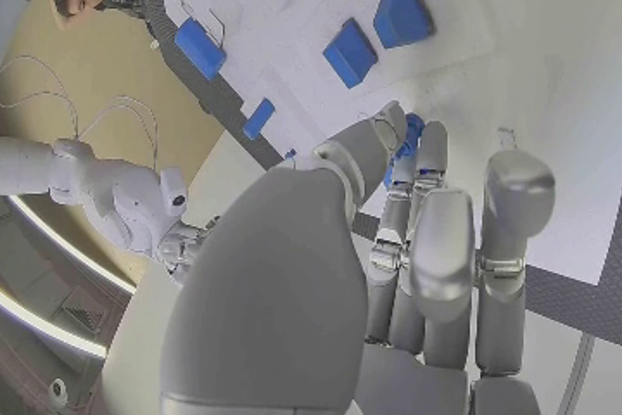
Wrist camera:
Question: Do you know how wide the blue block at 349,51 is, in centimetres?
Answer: 2.1 cm

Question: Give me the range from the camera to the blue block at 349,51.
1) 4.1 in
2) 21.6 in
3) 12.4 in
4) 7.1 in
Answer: 1) 4.1 in

